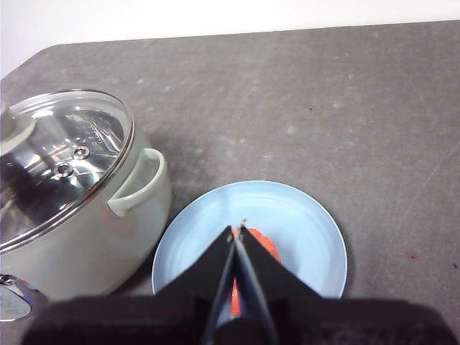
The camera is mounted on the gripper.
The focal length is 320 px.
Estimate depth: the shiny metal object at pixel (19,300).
The depth of the shiny metal object at pixel (19,300) is 0.28m.
